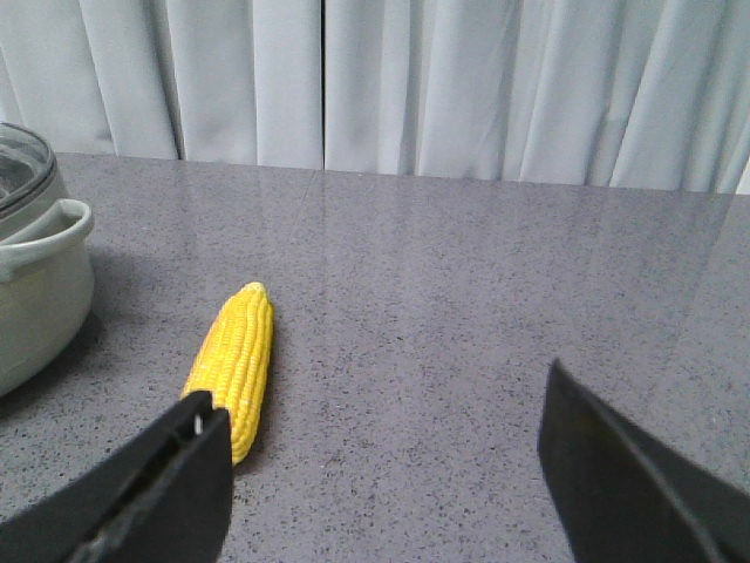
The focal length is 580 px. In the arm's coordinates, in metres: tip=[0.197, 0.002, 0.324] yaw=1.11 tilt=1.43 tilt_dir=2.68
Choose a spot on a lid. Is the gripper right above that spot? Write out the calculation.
Lid: at (27, 158)
Where the gripper would land: below the picture
Error right in the picture ≈ -0.266 m
Error up in the picture ≈ 0.337 m
Picture right, in the arm's axes = (cos(yaw), sin(yaw)) = (cos(1.11), sin(1.11)) = (0.445, 0.896)
Picture up, in the arm's axes = (-sin(yaw), cos(yaw)) = (-0.896, 0.445)
Move = error right × picture right + error up × picture up = -0.266 × (0.445, 0.896) + 0.337 × (-0.896, 0.445) = (-0.420, -0.088) m
New position = tip + move = (0.197, 0.002) + (-0.420, -0.088) = (-0.223, -0.086) m
Length of the move = √((-0.420)² + (-0.088)²) = 0.429 m
Lined up (within 0.02 m)? 0.429 ≥ 0.02, so no
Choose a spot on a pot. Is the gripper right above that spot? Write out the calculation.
Pot: at (45, 225)
Where the gripper would land: below the picture
Error right in the picture ≈ -0.216 m
Error up in the picture ≈ 0.255 m
Picture right, in the arm's axes = (cos(yaw), sin(yaw)) = (cos(1.11), sin(1.11)) = (0.445, 0.896)
Picture up, in the arm's axes = (-sin(yaw), cos(yaw)) = (-0.896, 0.445)
Move = error right × picture right + error up × picture up = -0.216 × (0.445, 0.896) + 0.255 × (-0.896, 0.445) = (-0.325, -0.080) m
New position = tip + move = (0.197, 0.002) + (-0.325, -0.080) = (-0.128, -0.078) m
Length of the move = √((-0.325)² + (-0.080)²) = 0.335 m
Lined up (within 0.02 m)? 0.335 ≥ 0.02, so no
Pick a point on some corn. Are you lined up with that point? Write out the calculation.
Corn: at (230, 366)
Where the gripper would land: below the picture
Error right in the picture ≈ -0.096 m
Error up in the picture ≈ 0.209 m
Picture right, in the arm's axes = (cos(yaw), sin(yaw)) = (cos(1.11), sin(1.11)) = (0.445, 0.896)
Picture up, in the arm's axes = (-sin(yaw), cos(yaw)) = (-0.896, 0.445)
Move = error right × picture right + error up × picture up = -0.096 × (0.445, 0.896) + 0.209 × (-0.896, 0.445) = (-0.230, 0.007) m
New position = tip + move = (0.197, 0.002) + (-0.230, 0.007) = (-0.033, 0.009) m
Length of the move = √((-0.230)² + 0.007²) = 0.230 m
Lined up (within 0.02 m)? 0.230 ≥ 0.02, so no
